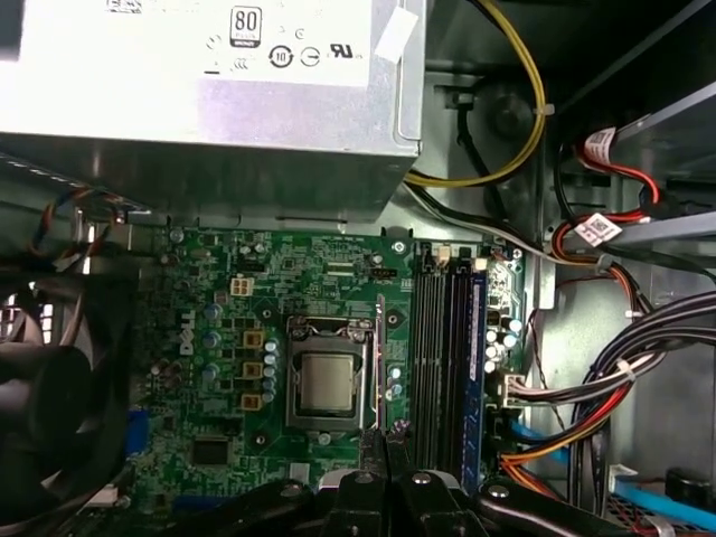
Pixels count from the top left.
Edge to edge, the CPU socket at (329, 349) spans 0.046 m.
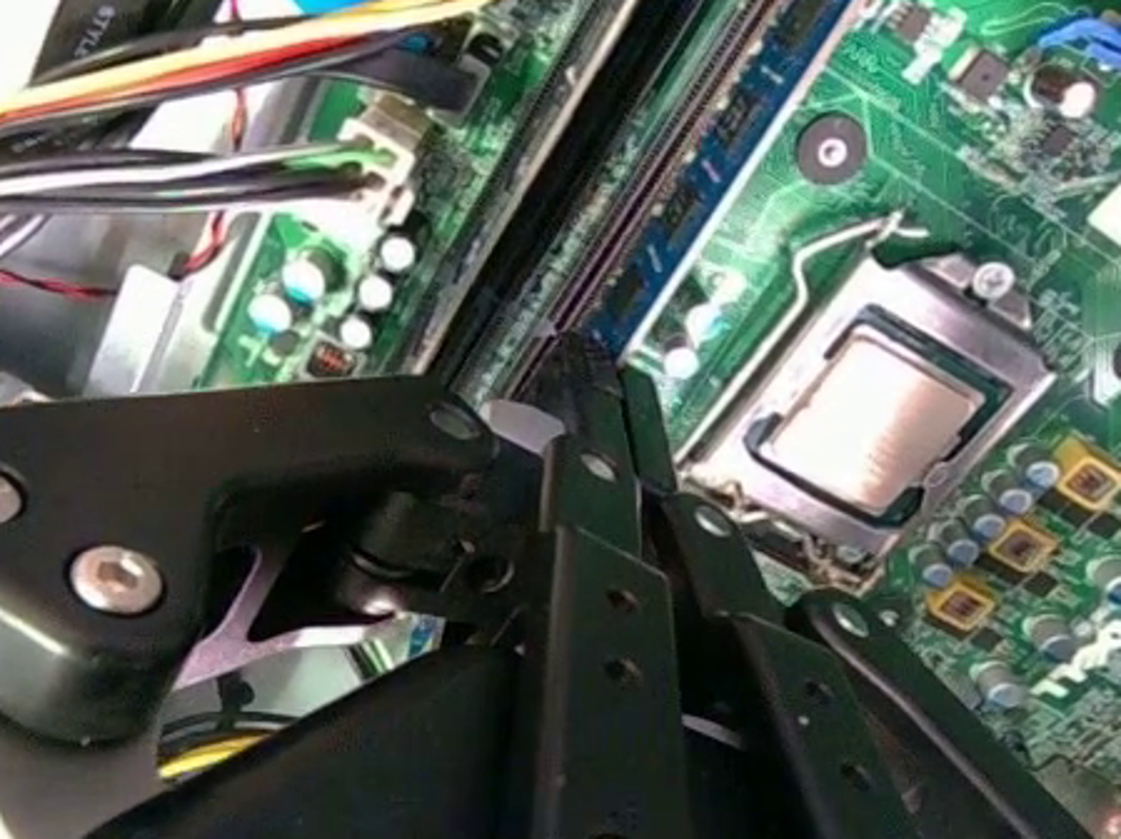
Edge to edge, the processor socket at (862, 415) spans 0.056 m.
